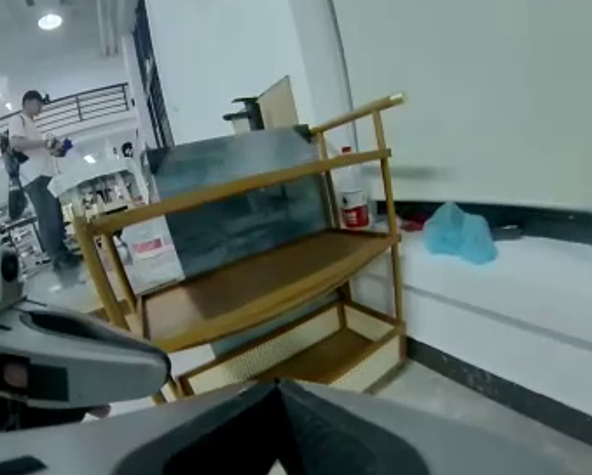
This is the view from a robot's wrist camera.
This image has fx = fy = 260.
The distance from the camera to pixel (135, 44) exceeds that to pixel (151, 151) by 157.3 inches.
The camera sees pixel (381, 393) at a depth of 28.4 inches.
From where the picture was taken, pixel (442, 65) is about 24.0 inches away.
Ranking pixel (196, 88) and pixel (509, 105) by depth, the farther comes out as pixel (196, 88).
The distance separating pixel (196, 88) and pixel (442, 65) is roughly 66.3 inches.
The range from the camera to pixel (75, 280) is 61.3 inches.
In the real scene, pixel (509, 105) and pixel (151, 151) are separated by 35.8 inches, point to point.
